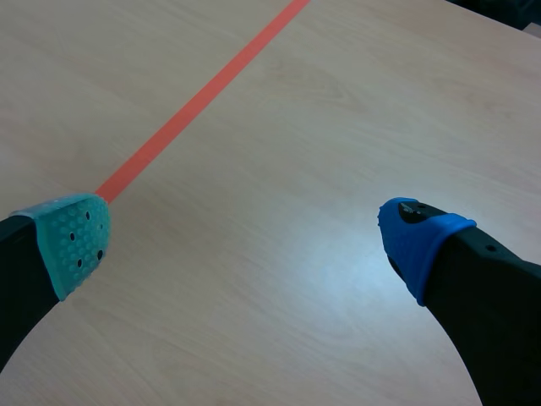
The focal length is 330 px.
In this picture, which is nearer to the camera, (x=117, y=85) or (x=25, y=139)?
(x=25, y=139)

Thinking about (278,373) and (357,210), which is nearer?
(278,373)

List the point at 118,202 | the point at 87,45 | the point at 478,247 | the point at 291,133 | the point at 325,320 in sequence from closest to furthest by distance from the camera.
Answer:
the point at 478,247, the point at 325,320, the point at 118,202, the point at 291,133, the point at 87,45

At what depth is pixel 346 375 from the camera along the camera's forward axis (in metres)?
0.262

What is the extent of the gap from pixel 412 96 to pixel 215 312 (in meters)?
0.347

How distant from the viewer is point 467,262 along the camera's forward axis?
0.259 feet

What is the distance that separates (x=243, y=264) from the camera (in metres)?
0.295

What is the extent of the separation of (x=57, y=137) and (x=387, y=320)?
36.5 cm

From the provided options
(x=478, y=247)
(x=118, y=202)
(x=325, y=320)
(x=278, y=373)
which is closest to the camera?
(x=478, y=247)

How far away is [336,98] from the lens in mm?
402

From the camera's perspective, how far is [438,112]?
408 mm

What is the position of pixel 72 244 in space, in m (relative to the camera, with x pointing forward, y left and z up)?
(0.091, 0.057, -0.012)

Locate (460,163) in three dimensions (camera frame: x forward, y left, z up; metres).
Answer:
(0.373, -0.210, 0.043)

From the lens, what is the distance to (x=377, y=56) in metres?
0.446

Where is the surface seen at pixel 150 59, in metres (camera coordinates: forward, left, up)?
(0.399, 0.152, 0.173)

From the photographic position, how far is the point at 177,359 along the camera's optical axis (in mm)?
254

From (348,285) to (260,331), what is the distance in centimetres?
8.7

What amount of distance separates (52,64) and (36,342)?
306 millimetres

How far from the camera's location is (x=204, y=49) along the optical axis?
1.371 feet

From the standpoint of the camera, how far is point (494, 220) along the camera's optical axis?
0.342 meters

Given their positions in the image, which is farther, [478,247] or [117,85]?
[117,85]

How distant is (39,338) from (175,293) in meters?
0.105

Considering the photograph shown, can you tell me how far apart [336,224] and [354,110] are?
155mm
